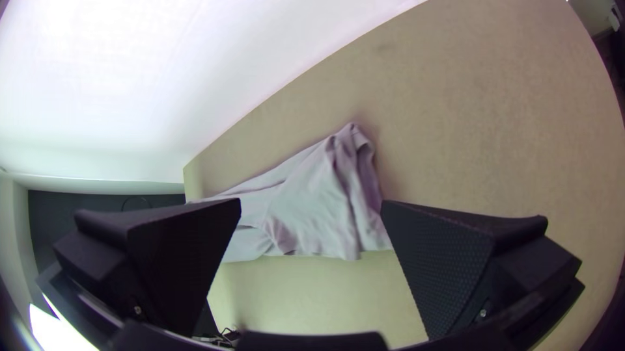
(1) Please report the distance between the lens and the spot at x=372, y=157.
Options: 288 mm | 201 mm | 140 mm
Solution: 288 mm
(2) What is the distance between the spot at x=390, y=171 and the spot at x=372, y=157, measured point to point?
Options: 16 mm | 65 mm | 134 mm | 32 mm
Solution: 32 mm
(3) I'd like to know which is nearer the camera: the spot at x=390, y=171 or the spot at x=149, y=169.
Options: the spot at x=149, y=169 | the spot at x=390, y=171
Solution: the spot at x=390, y=171
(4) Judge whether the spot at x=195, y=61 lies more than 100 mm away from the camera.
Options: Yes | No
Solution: Yes
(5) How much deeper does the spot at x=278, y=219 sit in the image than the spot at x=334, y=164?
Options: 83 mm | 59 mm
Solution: 83 mm
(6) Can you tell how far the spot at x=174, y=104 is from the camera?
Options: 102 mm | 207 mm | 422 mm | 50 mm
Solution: 422 mm
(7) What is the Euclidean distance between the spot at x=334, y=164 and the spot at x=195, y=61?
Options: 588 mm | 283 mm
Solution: 283 mm
